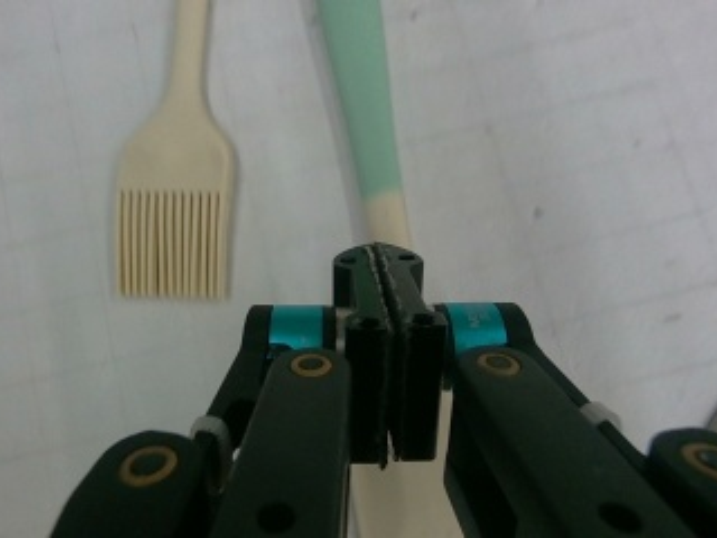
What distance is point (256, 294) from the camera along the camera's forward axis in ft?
0.439

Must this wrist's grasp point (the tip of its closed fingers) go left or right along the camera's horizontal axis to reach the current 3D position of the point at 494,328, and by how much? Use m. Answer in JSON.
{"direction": "right", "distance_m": 0.020}

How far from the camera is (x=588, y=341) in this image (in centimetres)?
13.5

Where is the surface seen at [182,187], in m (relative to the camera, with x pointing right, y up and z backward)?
(-0.048, 0.022, -0.130)

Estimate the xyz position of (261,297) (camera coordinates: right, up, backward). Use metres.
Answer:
(-0.027, -0.008, -0.134)

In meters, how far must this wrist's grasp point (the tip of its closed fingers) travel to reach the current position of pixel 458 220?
0.042

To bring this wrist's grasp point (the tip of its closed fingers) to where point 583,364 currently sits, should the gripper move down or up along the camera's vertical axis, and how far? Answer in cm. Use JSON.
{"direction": "down", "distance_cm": 1.9}

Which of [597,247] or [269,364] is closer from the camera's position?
[269,364]

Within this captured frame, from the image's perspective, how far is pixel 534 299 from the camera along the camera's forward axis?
5.35 inches

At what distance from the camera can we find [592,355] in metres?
0.134

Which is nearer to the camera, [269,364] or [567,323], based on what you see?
[269,364]

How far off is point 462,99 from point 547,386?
0.332 ft

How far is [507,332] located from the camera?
0.075 meters

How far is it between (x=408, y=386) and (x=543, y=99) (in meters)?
0.107

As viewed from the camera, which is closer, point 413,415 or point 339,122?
point 413,415

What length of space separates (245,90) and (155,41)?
3.3cm

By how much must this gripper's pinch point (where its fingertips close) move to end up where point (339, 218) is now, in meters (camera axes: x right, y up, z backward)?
(-0.006, 0.020, -0.024)

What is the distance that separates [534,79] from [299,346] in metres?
0.114

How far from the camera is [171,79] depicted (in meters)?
0.137

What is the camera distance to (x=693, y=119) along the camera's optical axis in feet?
0.470

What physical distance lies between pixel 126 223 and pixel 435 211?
0.281 ft

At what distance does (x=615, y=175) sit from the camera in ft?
0.462

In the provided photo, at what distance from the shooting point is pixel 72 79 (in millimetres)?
141

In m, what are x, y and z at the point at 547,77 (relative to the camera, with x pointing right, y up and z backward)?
(0.054, 0.055, -0.144)
